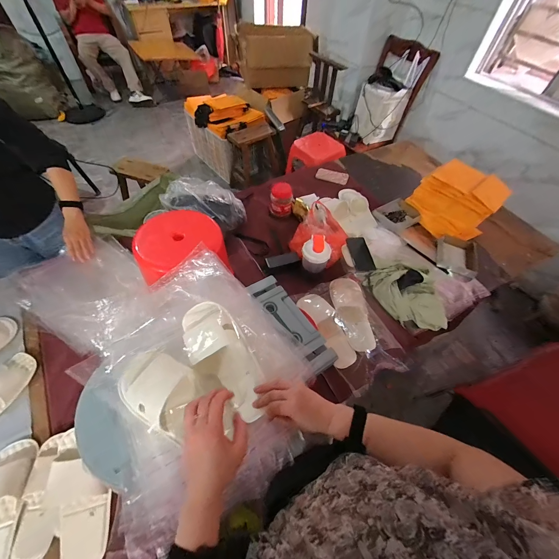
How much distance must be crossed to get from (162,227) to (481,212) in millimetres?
1345

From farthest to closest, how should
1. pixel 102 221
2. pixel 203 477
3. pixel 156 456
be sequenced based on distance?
pixel 102 221 > pixel 156 456 > pixel 203 477

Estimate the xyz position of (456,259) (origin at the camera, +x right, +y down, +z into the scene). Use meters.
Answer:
(0.878, -0.097, 1.302)

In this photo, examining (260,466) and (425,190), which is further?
(425,190)

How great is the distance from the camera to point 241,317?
1.986 ft

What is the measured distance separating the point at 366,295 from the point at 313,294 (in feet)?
0.74

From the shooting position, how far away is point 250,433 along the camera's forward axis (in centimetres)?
51.3

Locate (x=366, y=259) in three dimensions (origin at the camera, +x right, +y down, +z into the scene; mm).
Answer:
(361, -83, 1088)

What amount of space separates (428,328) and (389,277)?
23.4 cm

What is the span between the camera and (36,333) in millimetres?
899

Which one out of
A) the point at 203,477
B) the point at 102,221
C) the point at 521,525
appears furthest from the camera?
the point at 102,221

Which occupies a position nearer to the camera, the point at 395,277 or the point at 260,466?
the point at 260,466

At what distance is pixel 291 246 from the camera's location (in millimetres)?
1094

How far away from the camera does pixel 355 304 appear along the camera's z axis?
3.017 ft

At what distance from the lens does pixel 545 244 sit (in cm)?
149.1

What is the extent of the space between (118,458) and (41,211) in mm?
981

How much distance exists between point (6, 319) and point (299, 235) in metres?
1.09

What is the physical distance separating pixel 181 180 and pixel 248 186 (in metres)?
1.49

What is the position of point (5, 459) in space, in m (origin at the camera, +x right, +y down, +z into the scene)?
(-0.699, 0.461, 0.669)

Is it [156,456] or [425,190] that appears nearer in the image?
[156,456]

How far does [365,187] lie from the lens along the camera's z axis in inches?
65.23

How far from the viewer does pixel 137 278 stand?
971mm

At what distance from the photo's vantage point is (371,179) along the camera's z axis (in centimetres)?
159.0
